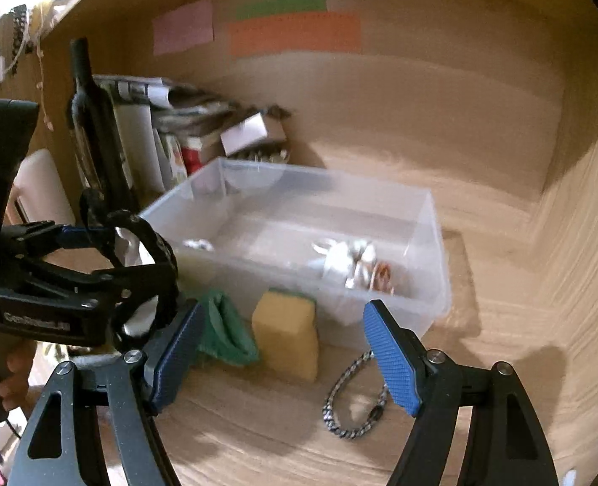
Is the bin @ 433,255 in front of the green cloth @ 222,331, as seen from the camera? nope
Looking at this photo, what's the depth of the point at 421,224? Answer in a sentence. The camera is 0.243m from the point at 421,224.
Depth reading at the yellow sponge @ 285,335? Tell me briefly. 0.140m or so.
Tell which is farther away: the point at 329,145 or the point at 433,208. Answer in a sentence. The point at 329,145, it's more distant.
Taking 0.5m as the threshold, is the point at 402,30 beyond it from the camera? nope
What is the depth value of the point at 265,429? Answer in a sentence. It's roughly 0.133m from the lens.
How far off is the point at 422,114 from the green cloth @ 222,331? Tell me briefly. ~0.348m
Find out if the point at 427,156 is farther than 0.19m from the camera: yep
